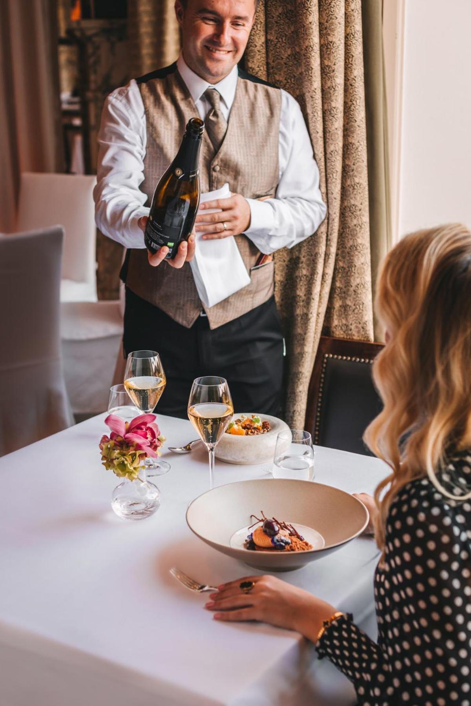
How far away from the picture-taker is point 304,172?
2070 millimetres

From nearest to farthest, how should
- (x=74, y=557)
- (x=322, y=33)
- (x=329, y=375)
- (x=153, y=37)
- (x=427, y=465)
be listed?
1. (x=427, y=465)
2. (x=74, y=557)
3. (x=329, y=375)
4. (x=322, y=33)
5. (x=153, y=37)

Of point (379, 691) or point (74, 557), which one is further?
point (74, 557)

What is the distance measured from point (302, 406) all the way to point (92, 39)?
2.99 meters

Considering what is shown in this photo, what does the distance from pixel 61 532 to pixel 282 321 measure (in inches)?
57.2

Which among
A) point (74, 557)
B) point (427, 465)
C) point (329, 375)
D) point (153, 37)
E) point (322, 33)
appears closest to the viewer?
point (427, 465)

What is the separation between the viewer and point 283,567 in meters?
0.95

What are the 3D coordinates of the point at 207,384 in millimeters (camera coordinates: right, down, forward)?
(-48, 54, 1172)

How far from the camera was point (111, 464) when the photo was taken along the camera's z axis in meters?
1.09

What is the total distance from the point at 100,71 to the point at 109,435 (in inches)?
140

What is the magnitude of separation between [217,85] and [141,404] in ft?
3.34

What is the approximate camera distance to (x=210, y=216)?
178cm

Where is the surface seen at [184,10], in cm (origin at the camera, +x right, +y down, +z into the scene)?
(-14, -92, 187)

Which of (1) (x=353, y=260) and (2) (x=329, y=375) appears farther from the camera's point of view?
(1) (x=353, y=260)

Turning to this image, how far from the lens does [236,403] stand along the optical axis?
2.09 metres

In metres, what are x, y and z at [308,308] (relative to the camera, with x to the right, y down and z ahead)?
(0.24, -0.15, 2.28)

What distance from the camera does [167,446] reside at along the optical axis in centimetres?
140

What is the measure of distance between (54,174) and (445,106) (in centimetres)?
230

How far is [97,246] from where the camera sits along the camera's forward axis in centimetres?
407

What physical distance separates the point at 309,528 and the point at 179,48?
235 cm

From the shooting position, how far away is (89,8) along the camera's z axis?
4.21 meters

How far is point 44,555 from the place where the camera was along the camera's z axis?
101 cm

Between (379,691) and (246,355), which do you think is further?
(246,355)
